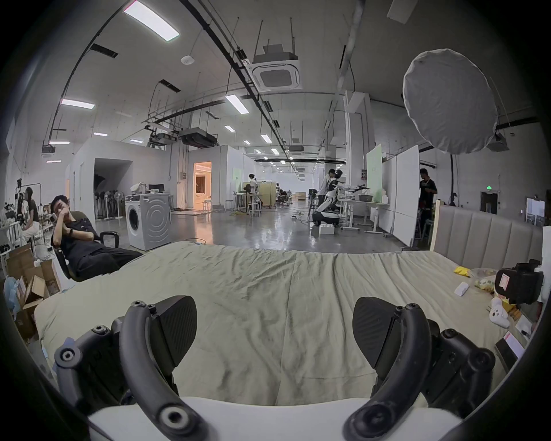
> For point column 147, row 157 and point column 183, row 200, which is farther from the camera?
point column 183, row 200
> Is point column 259, row 285 less than 27 centimetres away from where the picture was taken? Answer yes or no.
no
> Give the depth of point column 313, row 233 relative to the camera. Measure in centimetres. Spell it out.
three hundred fifty-one centimetres
> In terms of distance to the camera, which is greater: point column 252, row 240 or point column 168, row 95?
point column 168, row 95
> Depth estimate for point column 154, row 116, please. Measure in centimetres. Spell it out.
four hundred sixty-four centimetres
> Please give distance of point column 154, row 116 from point column 313, row 233. Measure in centimetres. Spell it out.
seven hundred fifty-seven centimetres
